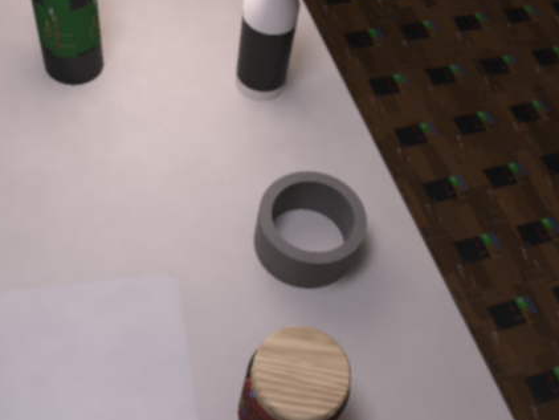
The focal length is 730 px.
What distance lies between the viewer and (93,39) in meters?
0.737

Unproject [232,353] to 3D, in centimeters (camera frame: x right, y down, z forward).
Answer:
(-4.0, 12.3, 63.0)

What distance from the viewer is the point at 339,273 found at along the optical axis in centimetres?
66.8

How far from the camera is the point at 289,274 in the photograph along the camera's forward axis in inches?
25.91

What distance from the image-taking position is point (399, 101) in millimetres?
1815

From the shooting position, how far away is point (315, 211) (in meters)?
0.721

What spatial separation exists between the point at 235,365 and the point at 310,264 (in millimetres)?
108

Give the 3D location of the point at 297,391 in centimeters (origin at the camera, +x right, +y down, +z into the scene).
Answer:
(1.3, 12.8, 51.5)

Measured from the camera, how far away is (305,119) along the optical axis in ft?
2.577

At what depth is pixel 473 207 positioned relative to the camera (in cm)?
166.3

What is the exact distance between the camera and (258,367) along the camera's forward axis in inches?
20.53

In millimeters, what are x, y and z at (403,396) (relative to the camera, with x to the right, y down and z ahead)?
(107, 162, 627)

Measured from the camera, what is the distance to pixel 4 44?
789 millimetres
